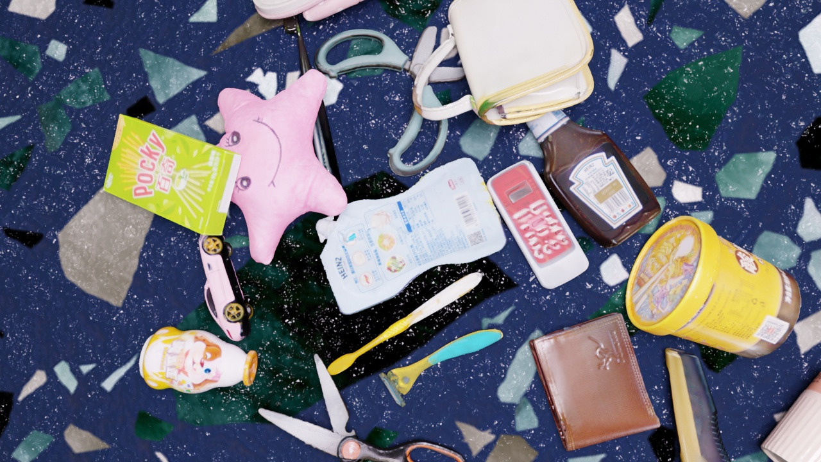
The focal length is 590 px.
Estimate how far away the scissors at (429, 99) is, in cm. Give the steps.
Edges: (336, 34), (431, 165)
Physical size parallel to the image plane ≈ 17.7 cm
Size in pixels = √((431 - 336)² + (165 - 34)²) = 162 px
Depth = focal length × physical size / size in pixels = 590 × 17.7 / 162 = 64.5 cm
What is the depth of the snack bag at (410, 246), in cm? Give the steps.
Edges: (324, 269), (492, 200)
Physical size parallel to the image plane ≈ 19.1 cm
Size in pixels = √((492 - 324)² + (269 - 200)²) = 182 px
Depth = focal length × physical size / size in pixels = 590 × 19.1 / 182 = 61.9 cm
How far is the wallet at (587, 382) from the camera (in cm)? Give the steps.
Edges: (574, 325), (613, 439)
Physical size parallel to the image plane ≈ 12.4 cm
Size in pixels = √((613 - 574)² + (439 - 325)²) = 120 px
Depth = focal length × physical size / size in pixels = 590 × 12.4 / 120 = 61.0 cm
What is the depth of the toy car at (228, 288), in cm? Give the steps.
Edges: (204, 235), (240, 340)
Physical size parallel to the image plane ≈ 11.5 cm
Size in pixels = √((240 - 204)² + (340 - 235)²) = 111 px
Depth = focal length × physical size / size in pixels = 590 × 11.5 / 111 = 61.1 cm
